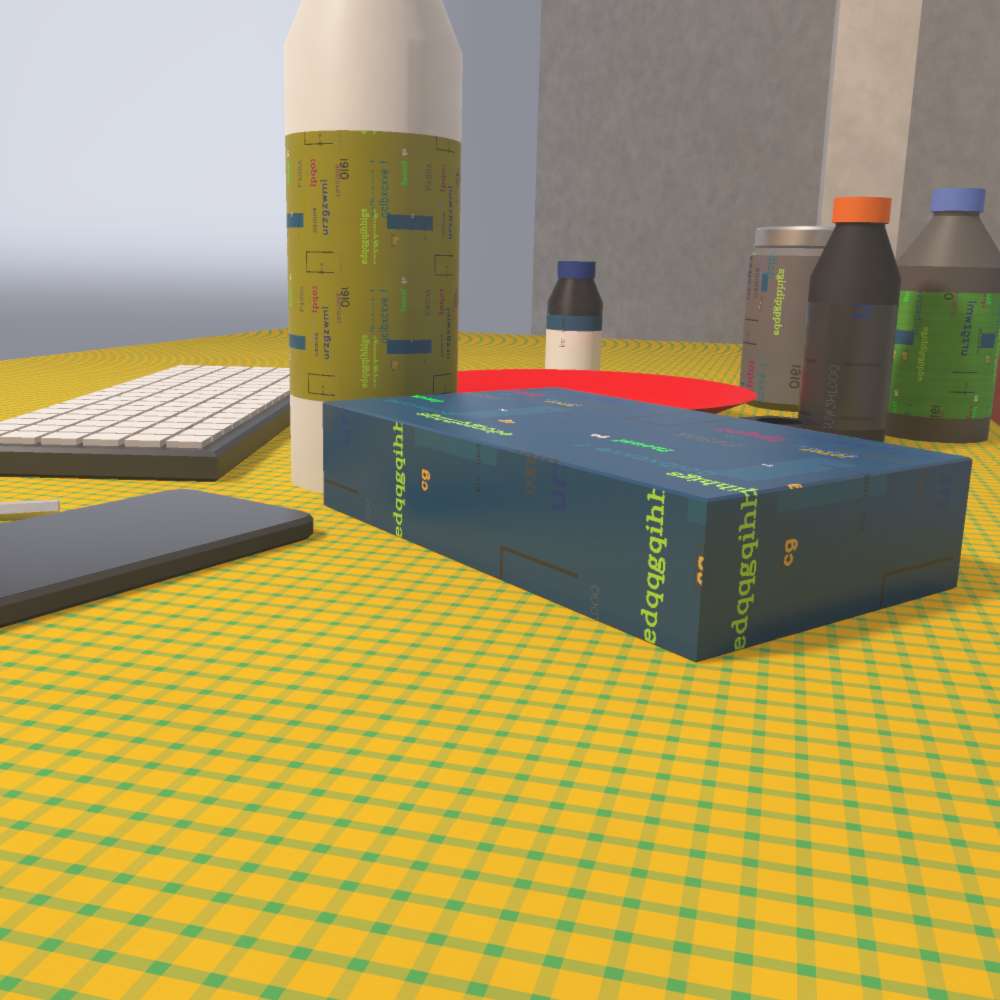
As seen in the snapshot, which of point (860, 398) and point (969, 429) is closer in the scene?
point (860, 398)

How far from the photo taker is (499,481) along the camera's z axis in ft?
1.09

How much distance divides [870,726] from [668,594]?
0.06 m

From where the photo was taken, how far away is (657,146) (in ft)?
17.43

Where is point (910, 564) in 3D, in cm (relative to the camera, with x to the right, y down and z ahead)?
(12.6, 2.0, 32.4)

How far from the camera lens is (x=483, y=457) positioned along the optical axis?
33.9 centimetres

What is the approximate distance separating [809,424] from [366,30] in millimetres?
297

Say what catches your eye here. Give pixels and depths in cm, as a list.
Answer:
- bottle (852, 323): 56.8 cm

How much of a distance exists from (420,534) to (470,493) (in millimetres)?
37

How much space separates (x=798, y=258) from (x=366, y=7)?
41.3 cm

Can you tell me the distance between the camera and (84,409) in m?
0.57

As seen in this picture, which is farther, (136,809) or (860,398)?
(860,398)

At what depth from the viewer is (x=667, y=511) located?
0.900 ft

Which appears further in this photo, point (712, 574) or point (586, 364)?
point (586, 364)

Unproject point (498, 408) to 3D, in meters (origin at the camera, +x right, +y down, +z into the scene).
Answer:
(-0.001, -0.036, 0.417)

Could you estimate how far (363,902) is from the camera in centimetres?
16.8

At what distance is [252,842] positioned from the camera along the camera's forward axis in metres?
0.18

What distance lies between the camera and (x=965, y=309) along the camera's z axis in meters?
0.62
